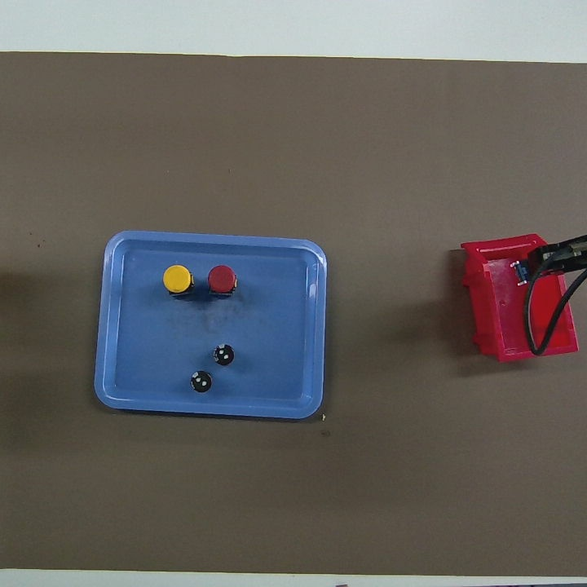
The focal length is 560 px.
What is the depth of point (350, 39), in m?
0.90
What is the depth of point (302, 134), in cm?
88.8
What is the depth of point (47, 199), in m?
0.88
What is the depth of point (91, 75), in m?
0.89
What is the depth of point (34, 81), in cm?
89.0
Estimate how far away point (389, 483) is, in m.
0.82
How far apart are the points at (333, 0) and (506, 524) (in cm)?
85.7
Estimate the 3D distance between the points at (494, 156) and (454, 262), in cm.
18.4
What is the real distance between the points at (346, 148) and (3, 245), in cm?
55.7
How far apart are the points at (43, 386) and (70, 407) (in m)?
0.05
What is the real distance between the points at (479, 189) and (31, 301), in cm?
71.9
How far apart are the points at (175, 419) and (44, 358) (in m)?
0.22
